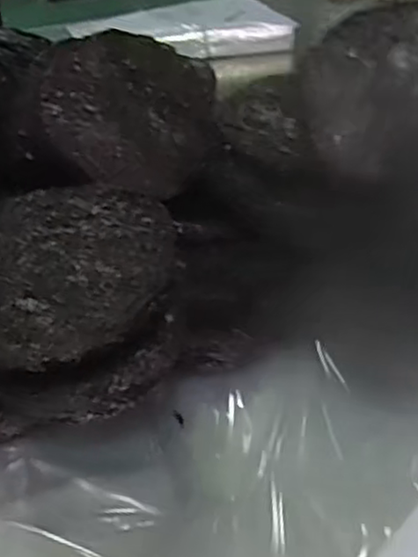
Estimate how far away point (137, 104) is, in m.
0.75
